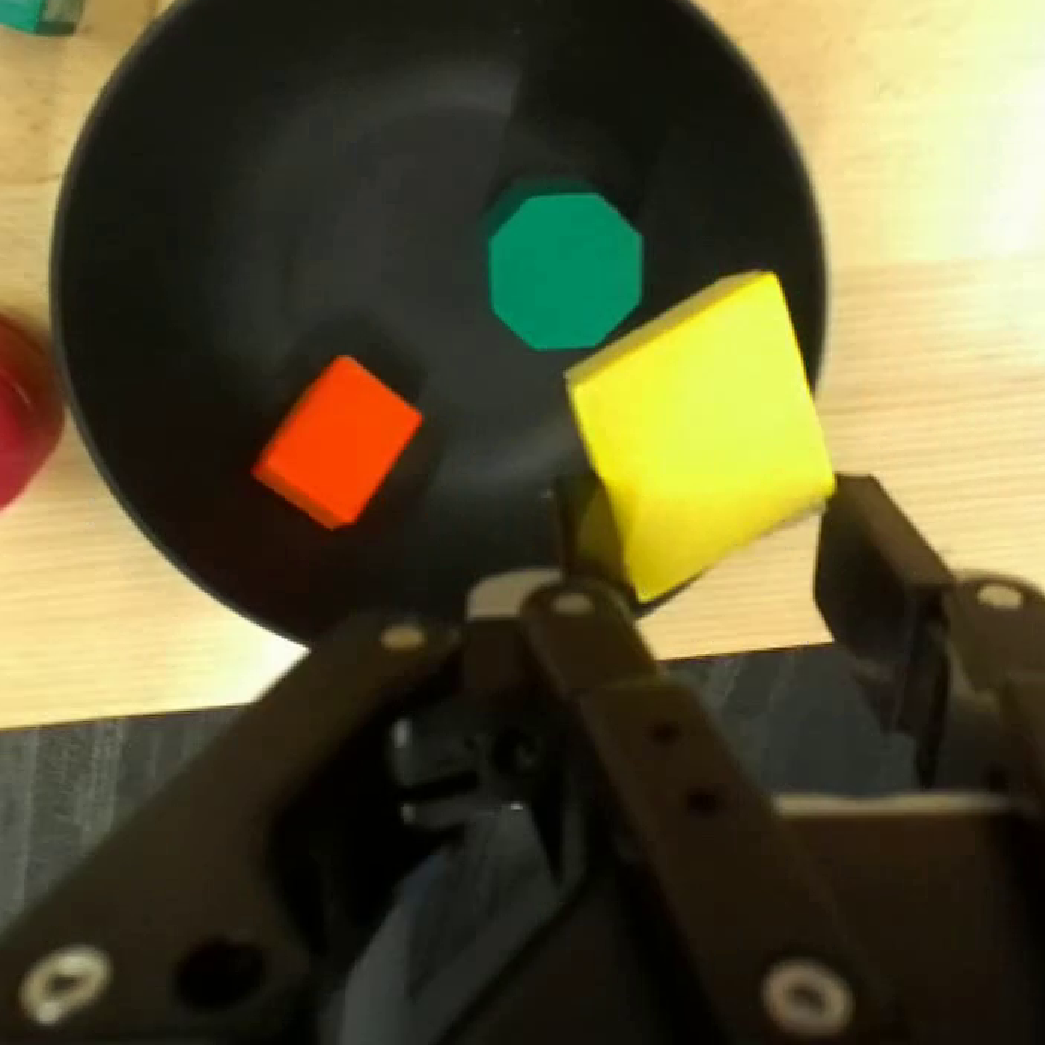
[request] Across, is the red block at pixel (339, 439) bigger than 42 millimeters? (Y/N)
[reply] N
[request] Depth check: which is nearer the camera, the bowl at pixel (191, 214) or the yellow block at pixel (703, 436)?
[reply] the yellow block
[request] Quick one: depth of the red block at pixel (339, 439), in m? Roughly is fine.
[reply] Somewhere near 0.29 meters.
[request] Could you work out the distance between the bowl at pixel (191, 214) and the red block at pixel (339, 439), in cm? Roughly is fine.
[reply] Straight line: 7 centimeters.
